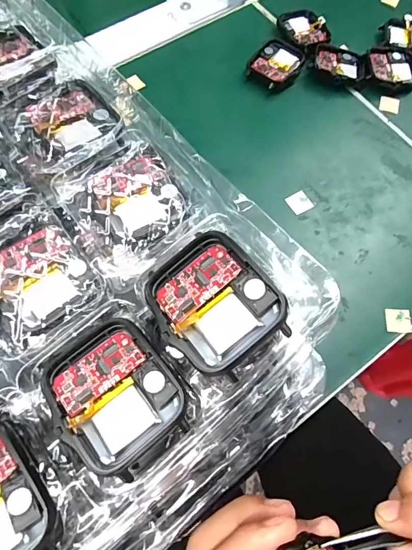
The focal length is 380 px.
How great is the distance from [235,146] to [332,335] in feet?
0.514

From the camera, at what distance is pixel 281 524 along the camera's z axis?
0.151 meters

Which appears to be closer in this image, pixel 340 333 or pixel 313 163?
pixel 340 333

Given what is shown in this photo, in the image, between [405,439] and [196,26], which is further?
[405,439]

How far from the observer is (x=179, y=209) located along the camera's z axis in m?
0.158

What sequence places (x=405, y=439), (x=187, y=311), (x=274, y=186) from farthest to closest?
1. (x=405, y=439)
2. (x=274, y=186)
3. (x=187, y=311)

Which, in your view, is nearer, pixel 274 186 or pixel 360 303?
pixel 360 303

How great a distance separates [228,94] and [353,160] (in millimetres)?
114

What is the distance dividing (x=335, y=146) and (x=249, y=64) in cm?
9.8

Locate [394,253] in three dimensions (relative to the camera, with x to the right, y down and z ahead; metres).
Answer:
(0.131, -0.015, 0.267)

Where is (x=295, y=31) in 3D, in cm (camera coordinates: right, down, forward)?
(7.8, -21.0, 33.2)

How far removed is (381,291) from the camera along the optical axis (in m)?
0.256

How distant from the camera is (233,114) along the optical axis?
0.306 metres

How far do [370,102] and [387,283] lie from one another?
158mm

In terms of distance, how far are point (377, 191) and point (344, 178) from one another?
25 mm

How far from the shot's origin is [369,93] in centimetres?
31.4

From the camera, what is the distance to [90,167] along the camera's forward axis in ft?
0.532

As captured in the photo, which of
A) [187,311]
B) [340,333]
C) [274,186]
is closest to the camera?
[187,311]

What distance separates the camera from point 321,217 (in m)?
0.273

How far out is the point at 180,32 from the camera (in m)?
0.336

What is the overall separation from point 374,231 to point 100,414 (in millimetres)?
225

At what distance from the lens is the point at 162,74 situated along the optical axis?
0.321 metres

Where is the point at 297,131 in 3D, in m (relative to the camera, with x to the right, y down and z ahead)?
(0.071, -0.111, 0.298)
